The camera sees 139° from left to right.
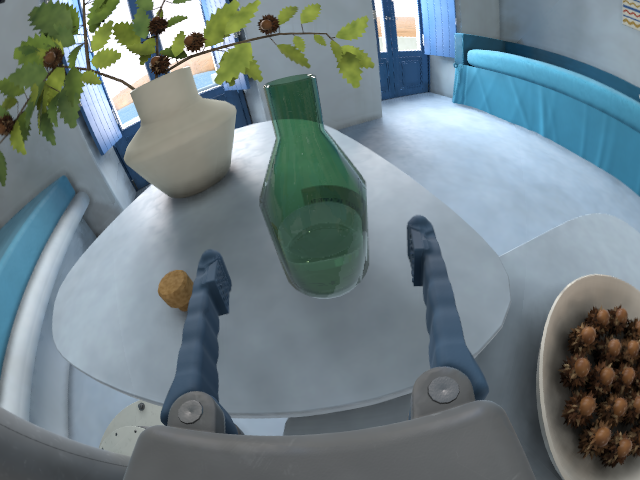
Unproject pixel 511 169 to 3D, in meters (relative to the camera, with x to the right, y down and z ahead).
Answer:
(1.077, -0.397, 1.172)

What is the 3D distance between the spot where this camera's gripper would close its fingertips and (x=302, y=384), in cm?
11.2

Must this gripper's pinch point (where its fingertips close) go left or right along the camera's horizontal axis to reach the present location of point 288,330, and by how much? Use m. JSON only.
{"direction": "left", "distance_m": 0.026}

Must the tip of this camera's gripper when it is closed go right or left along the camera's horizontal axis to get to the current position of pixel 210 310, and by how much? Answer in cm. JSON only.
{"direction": "left", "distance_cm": 5.4}

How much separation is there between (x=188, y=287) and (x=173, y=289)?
0.017 meters

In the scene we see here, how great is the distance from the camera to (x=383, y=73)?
6.994 feet

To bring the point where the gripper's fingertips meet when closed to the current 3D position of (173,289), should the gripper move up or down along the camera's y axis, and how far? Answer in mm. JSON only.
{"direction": "down", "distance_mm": 42}

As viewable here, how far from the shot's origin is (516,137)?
1473 mm

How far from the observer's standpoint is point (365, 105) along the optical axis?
5.862 feet

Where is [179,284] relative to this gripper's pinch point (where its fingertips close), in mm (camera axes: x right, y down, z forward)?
(-142, 37, 67)

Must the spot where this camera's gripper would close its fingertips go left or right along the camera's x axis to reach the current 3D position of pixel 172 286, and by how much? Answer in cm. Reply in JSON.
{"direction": "left", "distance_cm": 15.0}

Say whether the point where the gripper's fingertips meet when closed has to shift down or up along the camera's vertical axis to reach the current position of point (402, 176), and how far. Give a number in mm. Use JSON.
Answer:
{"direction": "up", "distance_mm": 108}

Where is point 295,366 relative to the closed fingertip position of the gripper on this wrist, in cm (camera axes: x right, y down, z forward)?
(-1.7, 9.9, 3.0)

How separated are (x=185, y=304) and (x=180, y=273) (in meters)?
0.034

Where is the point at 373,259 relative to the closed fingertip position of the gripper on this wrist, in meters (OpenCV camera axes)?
(0.061, 0.013, 0.104)

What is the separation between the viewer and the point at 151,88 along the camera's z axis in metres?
0.317

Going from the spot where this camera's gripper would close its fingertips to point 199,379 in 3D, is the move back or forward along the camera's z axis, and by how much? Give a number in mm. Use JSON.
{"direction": "back", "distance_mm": 95}

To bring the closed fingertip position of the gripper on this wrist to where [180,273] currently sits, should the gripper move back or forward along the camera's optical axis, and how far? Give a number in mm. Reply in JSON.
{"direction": "forward", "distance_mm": 78}

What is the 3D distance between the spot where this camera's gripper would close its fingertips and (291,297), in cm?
10.1

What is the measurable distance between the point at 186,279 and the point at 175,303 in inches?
1.13
